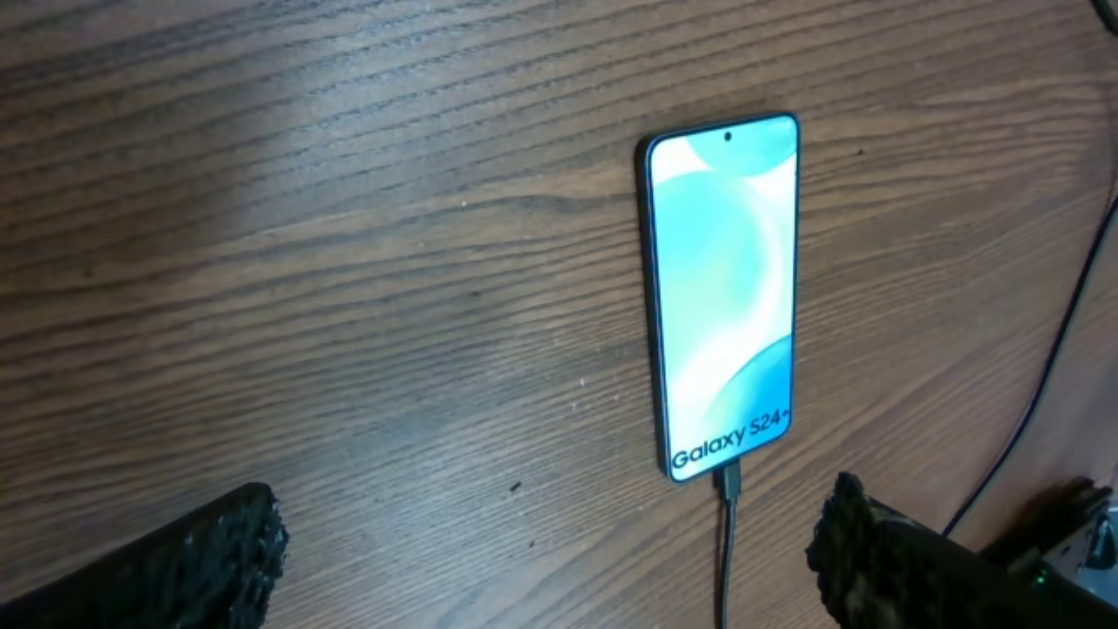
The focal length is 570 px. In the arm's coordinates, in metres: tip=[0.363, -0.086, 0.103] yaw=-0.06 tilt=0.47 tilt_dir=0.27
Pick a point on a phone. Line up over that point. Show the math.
Phone: at (717, 168)
Spot straight below the gripper: (412, 323)
Gap right in the picture: about 0.117 m
Gap up in the picture: about 0.049 m
Picture right, in the arm's axes = (cos(yaw), sin(yaw)) = (cos(-0.06), sin(-0.06)) = (0.998, -0.060)
Picture up, in the arm's axes = (-sin(yaw), cos(yaw)) = (0.060, 0.998)
Move = gap right * picture right + gap up * picture up = 0.117 * (0.998, -0.060) + 0.049 * (0.060, 0.998) = (0.120, 0.042) m
Goal = tip + move = (0.363, -0.086) + (0.120, 0.042) = (0.483, -0.044) m
Length of the move = sqrt(0.120^2 + 0.042^2) = 0.127 m
Lined up before the move (within 0.02 m)? 0.127 >= 0.02, so no
